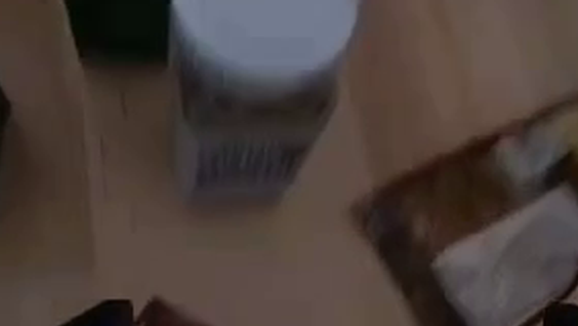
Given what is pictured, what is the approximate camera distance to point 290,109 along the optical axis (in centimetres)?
17.4

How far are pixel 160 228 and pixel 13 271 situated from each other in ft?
0.174

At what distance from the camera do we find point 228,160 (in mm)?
206

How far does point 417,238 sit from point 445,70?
79 millimetres

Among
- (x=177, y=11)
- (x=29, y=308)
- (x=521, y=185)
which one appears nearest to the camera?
(x=177, y=11)

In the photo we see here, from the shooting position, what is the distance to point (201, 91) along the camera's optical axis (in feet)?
0.553

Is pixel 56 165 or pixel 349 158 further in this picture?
pixel 349 158

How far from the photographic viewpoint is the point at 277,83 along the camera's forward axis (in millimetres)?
159

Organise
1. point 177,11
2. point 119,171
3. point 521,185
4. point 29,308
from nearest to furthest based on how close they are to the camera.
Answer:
point 177,11, point 29,308, point 119,171, point 521,185

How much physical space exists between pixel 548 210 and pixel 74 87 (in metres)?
0.192

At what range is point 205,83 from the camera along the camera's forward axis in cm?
16.3

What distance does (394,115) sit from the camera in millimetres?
280

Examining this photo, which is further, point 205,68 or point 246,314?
point 246,314

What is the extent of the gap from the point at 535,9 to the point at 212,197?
18.1 cm

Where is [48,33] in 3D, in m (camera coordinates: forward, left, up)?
(0.264, 0.094, 0.050)

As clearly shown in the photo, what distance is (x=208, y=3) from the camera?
15.8 cm

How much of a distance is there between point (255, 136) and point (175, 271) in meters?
0.076

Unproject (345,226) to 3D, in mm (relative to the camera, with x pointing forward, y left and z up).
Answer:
(259, -22, -25)

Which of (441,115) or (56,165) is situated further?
(441,115)

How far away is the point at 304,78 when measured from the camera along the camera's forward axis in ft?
0.528

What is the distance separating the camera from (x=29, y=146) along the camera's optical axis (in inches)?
9.68

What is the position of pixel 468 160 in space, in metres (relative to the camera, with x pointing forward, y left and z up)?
(0.273, -0.073, 0.001)

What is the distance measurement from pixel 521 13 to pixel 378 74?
0.262 ft
